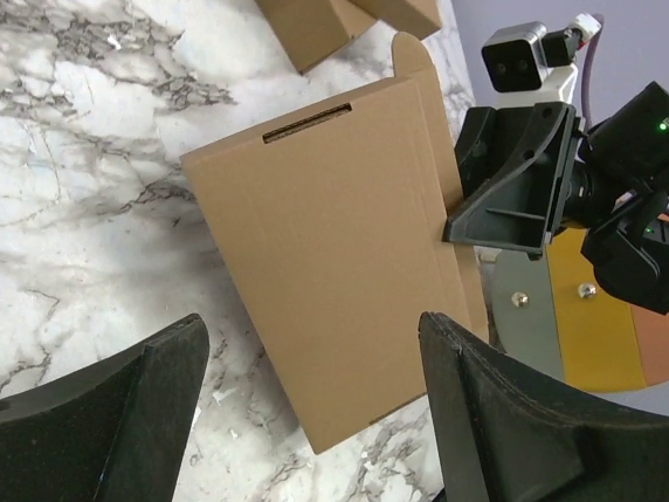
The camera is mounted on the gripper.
[INFO] the box at (x=331, y=236) camera range: 250 millimeters
[INFO] lens-to-pixel (x=639, y=138) distance: 335 millimeters
[INFO] camera depth of pixel (x=668, y=138): 326 millimeters
[INFO] pixel (x=184, y=323) to the box at (x=331, y=236) dist: 130 millimeters
[INFO] pixel (x=89, y=171) distance from lens: 248 millimeters
[INFO] d(pixel (x=668, y=138), pixel (x=393, y=392)): 266 millimeters
[INFO] true distance pixel (x=89, y=171) to pixel (x=66, y=118): 29 millimeters
[INFO] farther from viewpoint pixel (x=66, y=118) vs pixel (x=228, y=71): pixel (x=228, y=71)
